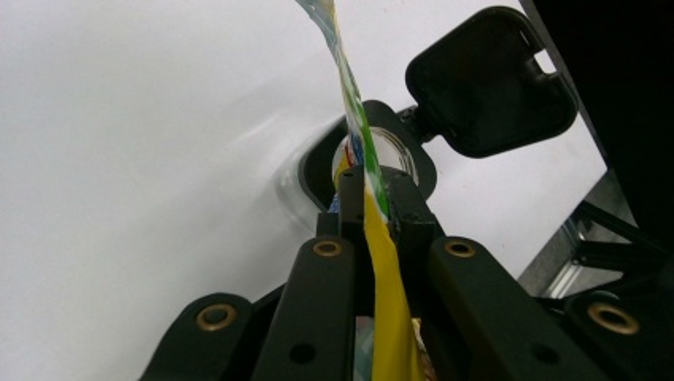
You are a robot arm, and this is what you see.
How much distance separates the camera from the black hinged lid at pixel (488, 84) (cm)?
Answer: 17.5
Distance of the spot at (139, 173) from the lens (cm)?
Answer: 22.9
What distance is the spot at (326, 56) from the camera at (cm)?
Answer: 28.6
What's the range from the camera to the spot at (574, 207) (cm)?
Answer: 39.2
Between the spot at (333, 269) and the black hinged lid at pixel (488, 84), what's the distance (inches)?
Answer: 5.8
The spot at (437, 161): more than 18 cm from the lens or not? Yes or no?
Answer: yes
